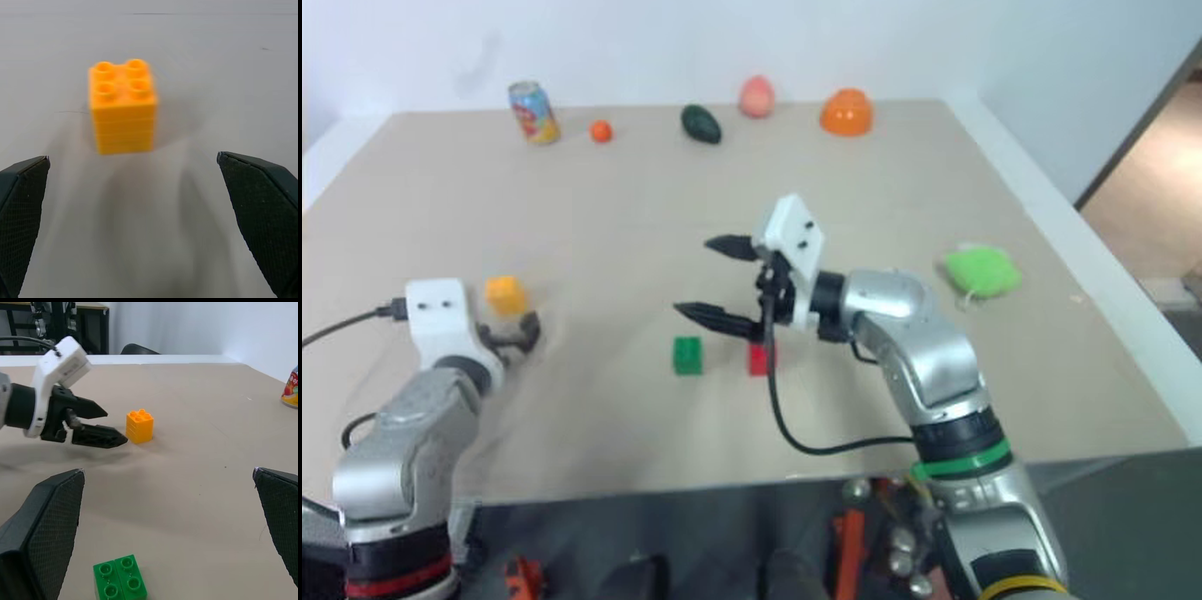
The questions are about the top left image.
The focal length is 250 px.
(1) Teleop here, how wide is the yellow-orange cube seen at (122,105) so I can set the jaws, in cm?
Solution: 3.0 cm
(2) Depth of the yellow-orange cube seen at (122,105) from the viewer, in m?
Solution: 0.111 m
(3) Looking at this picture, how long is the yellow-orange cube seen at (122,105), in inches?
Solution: 1.9 in
